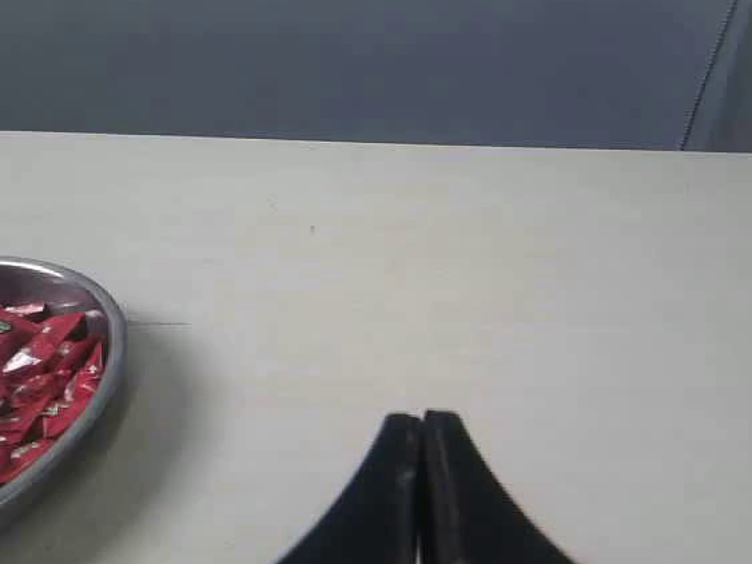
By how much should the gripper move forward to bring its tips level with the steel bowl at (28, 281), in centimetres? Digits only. 28.1
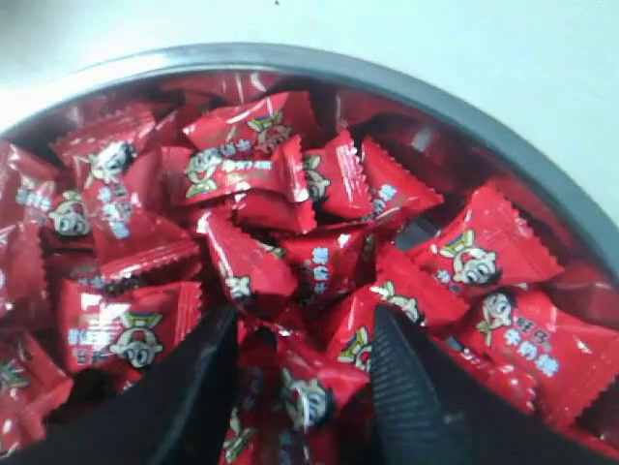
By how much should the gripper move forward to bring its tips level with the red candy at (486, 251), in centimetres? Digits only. 1.4
